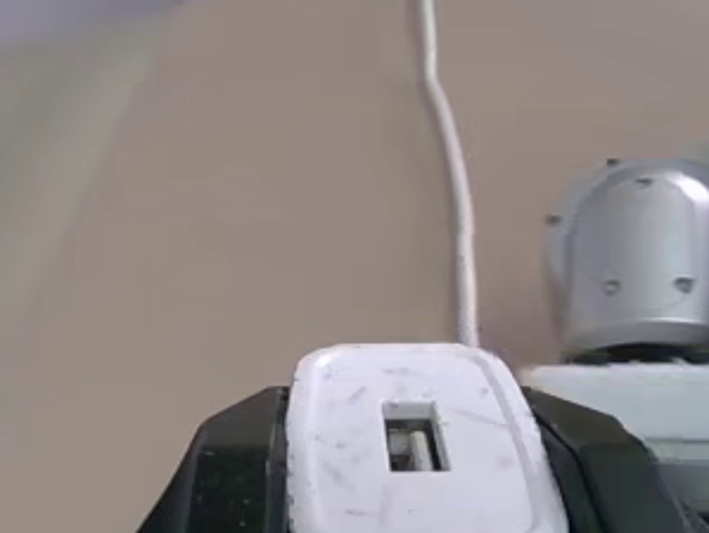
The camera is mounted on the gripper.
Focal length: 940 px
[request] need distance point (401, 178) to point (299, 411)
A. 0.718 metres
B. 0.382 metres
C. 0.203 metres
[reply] B
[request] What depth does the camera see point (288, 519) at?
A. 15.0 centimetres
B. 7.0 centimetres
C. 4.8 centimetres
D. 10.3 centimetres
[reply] B
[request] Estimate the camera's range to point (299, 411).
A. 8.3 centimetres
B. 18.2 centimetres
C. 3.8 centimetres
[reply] A
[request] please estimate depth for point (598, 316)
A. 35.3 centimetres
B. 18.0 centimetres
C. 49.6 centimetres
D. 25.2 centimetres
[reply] D
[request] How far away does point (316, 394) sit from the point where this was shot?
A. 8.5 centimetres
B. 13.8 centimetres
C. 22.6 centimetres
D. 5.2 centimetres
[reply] A
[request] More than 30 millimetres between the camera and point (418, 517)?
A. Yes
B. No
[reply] A
